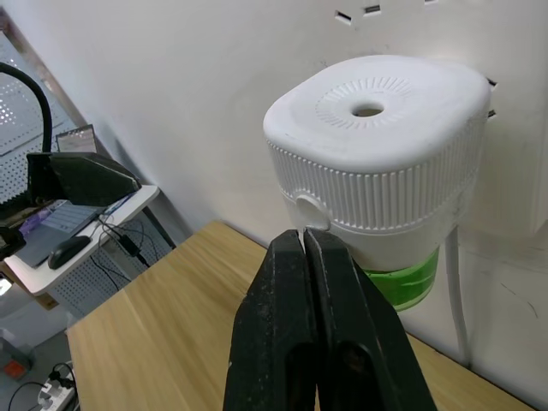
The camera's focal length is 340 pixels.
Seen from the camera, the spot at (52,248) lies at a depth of 858 mm.
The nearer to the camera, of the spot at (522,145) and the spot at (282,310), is the spot at (282,310).
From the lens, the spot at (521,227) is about 136 mm away.
